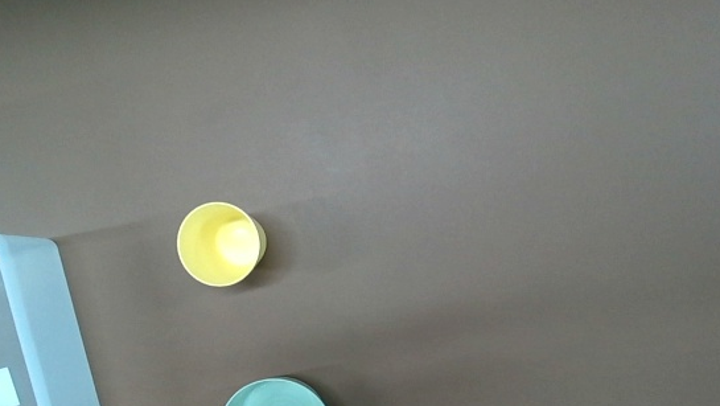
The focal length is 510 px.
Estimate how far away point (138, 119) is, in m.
0.535
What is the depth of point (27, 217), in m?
0.556
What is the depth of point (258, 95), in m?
0.525
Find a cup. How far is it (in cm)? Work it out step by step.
Position in the image: (219, 238)
Edges: (189, 273), (247, 215)
Size in the image = sqrt((247 - 189)^2 + (273 - 215)^2) = 82 px
True size ≈ 8.6 cm
Depth = focal length * true size / size in the image = 510 * 8.6 / 82 = 53.5 cm
